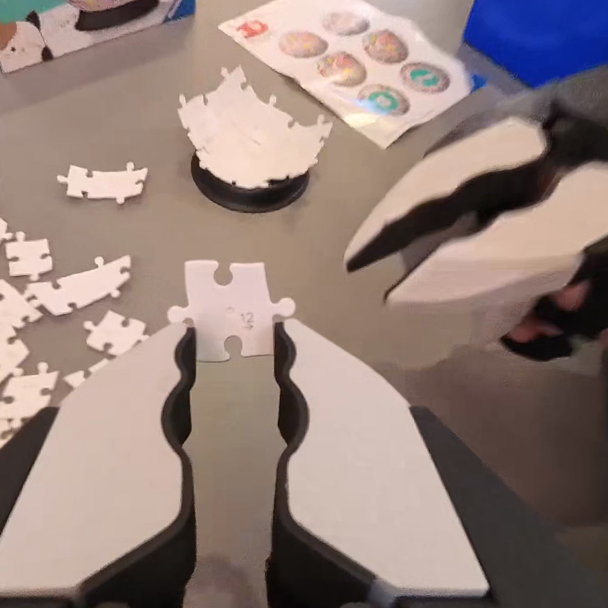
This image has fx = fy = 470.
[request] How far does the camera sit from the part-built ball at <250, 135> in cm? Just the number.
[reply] 38.2
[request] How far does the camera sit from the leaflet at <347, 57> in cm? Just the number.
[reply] 47.1
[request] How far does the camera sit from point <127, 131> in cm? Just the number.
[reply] 37.9
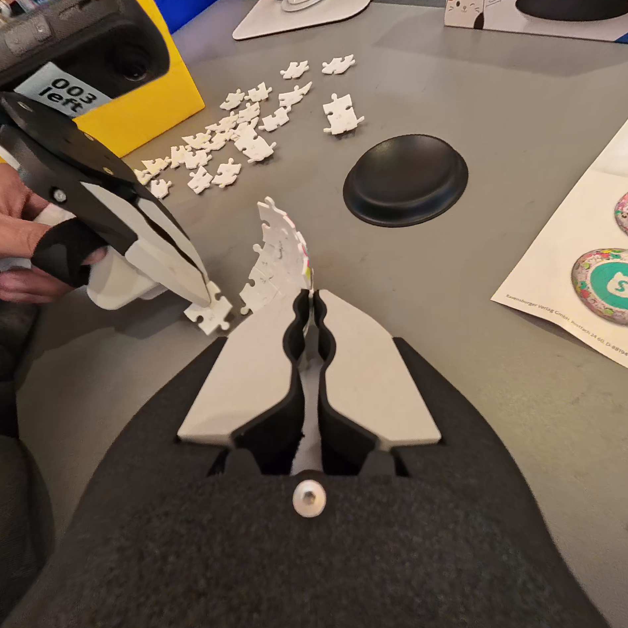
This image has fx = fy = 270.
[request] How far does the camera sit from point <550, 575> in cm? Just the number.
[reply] 4.4
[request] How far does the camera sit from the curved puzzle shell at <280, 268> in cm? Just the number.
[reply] 17.8
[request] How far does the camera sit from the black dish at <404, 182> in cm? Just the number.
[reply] 19.2
